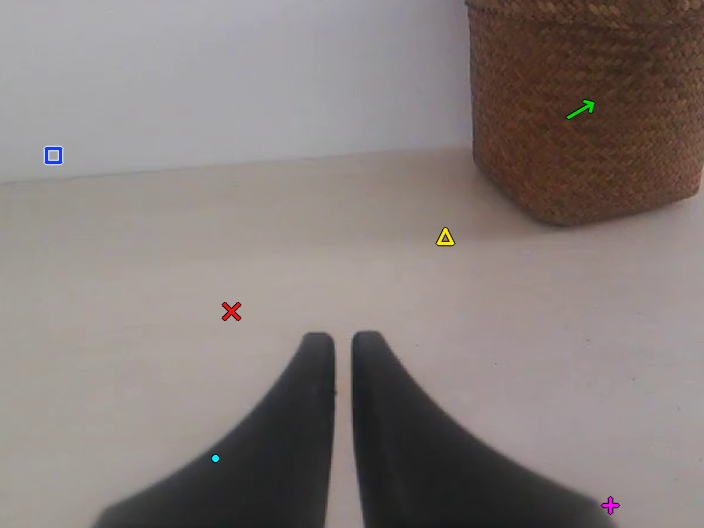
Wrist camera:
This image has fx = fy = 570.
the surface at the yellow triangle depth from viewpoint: 51.4 centimetres
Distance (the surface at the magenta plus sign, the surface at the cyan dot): 28.1 centimetres
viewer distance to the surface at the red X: 44.0 centimetres
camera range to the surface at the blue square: 65.2 centimetres
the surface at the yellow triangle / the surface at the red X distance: 20.1 centimetres
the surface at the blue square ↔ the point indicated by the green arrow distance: 56.6 centimetres
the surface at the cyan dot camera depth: 7.5 centimetres
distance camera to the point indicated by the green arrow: 44.0 centimetres
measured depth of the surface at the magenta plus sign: 29.6 centimetres
